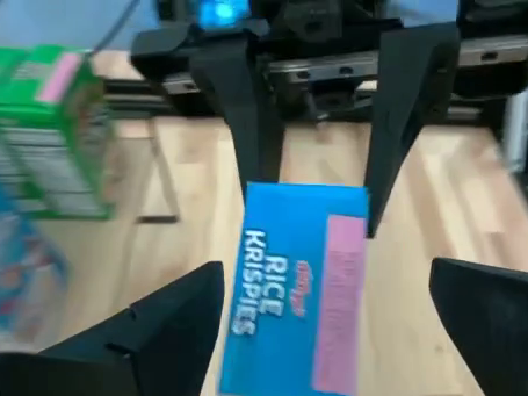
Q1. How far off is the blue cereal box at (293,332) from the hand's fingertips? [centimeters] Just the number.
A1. 1.8

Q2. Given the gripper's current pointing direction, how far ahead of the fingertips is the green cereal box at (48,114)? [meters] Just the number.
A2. 0.149

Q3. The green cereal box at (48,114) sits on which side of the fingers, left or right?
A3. left

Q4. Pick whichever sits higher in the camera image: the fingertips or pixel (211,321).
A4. the fingertips

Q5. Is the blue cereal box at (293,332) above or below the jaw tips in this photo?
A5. below

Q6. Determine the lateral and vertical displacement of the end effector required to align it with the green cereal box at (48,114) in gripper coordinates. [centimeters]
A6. left: 16.7, up: 3.3

